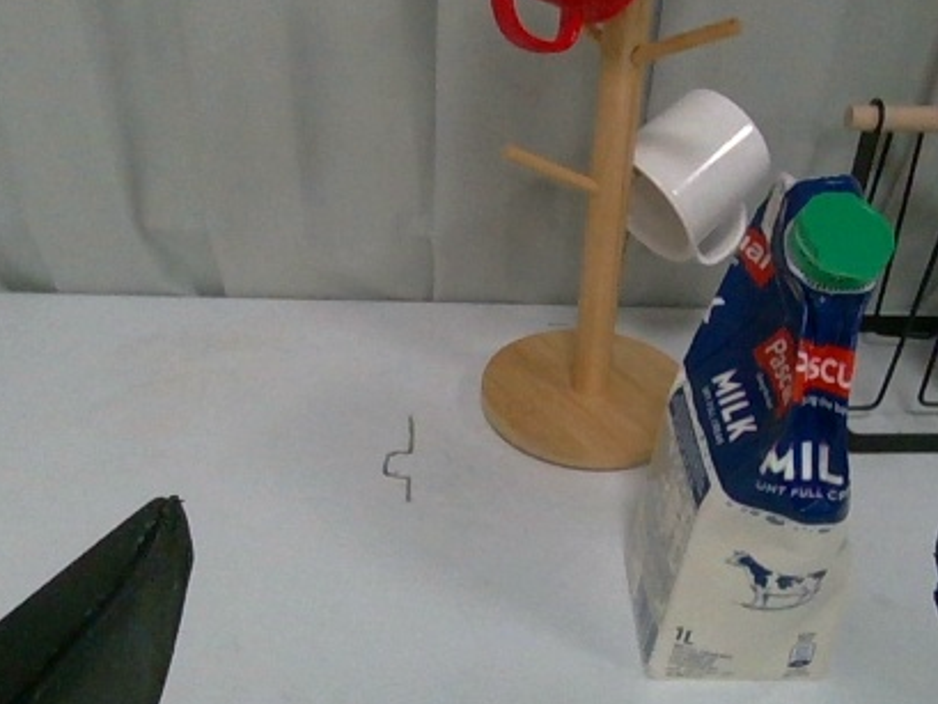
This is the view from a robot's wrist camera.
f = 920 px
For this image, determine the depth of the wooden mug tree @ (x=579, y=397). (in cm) It's roughly 52.5 cm from the lens.
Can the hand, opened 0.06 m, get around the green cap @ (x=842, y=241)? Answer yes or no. Yes.
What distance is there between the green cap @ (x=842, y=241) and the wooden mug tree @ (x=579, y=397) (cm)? Estimated: 25.6 cm.
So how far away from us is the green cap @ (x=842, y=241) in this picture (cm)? I'd estimate 28.4 cm.
